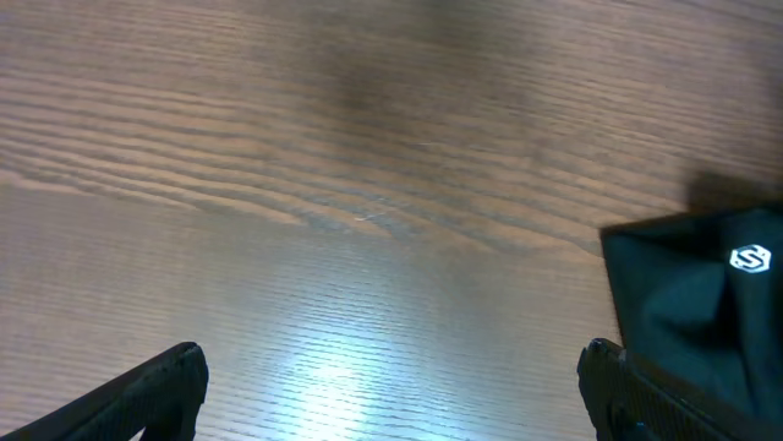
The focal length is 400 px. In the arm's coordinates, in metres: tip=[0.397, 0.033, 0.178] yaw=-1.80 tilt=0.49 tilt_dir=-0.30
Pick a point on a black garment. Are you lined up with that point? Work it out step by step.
Black garment: pixel (697, 289)
Where the gripper would land: (383, 277)
Error right in the image ~ 0.196 m
Error up in the image ~ -0.001 m
Image right, in the arm's axes = (cos(yaw), sin(yaw)) = (cos(-1.80), sin(-1.80)) = (-0.227, -0.974)
Image up, in the arm's axes = (-sin(yaw), cos(yaw)) = (0.974, -0.227)
Move = error right * image right + error up * image up = 0.196 * (-0.227, -0.974) + (-0.001) * (0.974, -0.227) = (-0.045, -0.191) m
Goal = tip + move = (0.397, 0.033) + (-0.045, -0.191) = (0.352, -0.158) m
Distance to move = sqrt((-0.045)**2 + (-0.191)**2) = 0.196 m
Lined up (within 0.02 m)? 0.196 >= 0.02, so no
